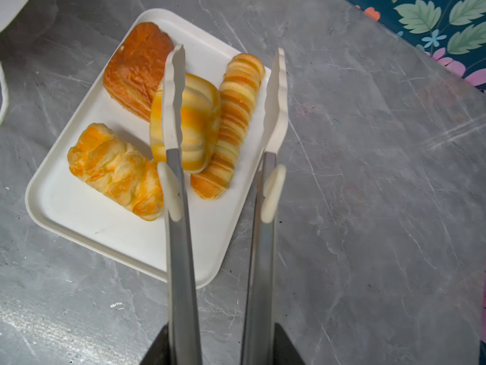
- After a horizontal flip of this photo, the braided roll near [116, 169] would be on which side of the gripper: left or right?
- right
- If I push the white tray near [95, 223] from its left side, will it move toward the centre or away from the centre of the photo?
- toward the centre
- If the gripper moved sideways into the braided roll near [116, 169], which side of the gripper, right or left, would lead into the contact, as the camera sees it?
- left
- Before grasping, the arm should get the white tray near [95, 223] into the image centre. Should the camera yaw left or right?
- left
